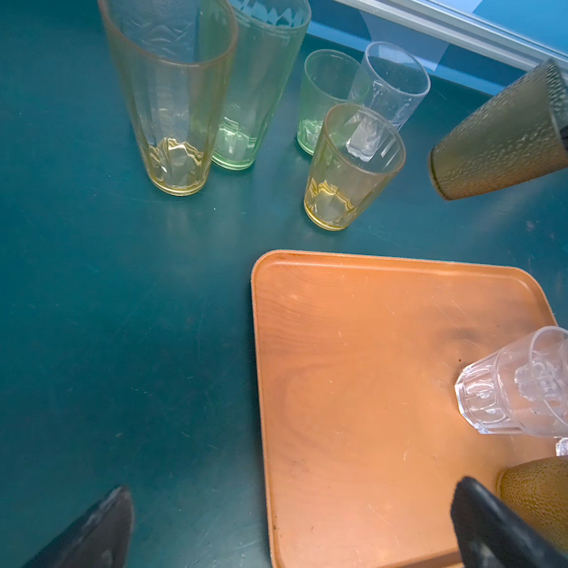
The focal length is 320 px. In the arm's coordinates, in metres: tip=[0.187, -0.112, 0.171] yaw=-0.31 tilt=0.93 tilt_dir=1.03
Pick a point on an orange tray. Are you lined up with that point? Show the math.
Orange tray: at (371, 328)
Spot straight below the gripper: (222, 481)
Gap right in the image: about 0.136 m
Gap up in the image: about 0.126 m
Image right, in the arm's axes = (cos(yaw), sin(yaw)) = (cos(-0.31), sin(-0.31)) = (0.952, -0.305)
Image up, in the arm's axes = (-sin(yaw), cos(yaw)) = (0.305, 0.952)
Move = gap right * image right + gap up * image up = 0.136 * (0.952, -0.305) + 0.126 * (0.305, 0.952) = (0.168, 0.078) m
New position = tip + move = (0.187, -0.112) + (0.168, 0.078) = (0.355, -0.034) m
Distance to move = sqrt(0.168^2 + 0.078^2) = 0.185 m
Lined up (within 0.02 m)? 0.185 >= 0.02, so no
